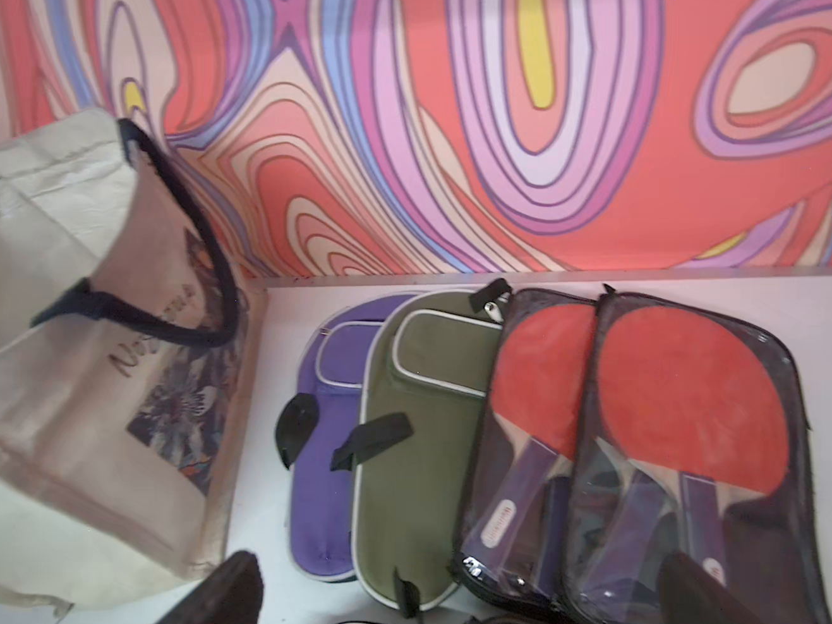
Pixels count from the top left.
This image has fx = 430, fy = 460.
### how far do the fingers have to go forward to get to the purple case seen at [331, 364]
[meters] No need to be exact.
0.33 meters more.

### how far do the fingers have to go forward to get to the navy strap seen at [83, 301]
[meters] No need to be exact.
0.16 meters more.

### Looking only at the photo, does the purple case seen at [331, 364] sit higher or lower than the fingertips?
The purple case seen at [331, 364] is higher in the photo.

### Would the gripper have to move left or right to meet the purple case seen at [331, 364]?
Easy: left.

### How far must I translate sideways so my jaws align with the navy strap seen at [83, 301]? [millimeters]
Around 211 millimeters to the left.

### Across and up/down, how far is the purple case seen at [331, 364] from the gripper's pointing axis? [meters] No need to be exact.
It's 0.14 meters to the left and 0.14 meters down.

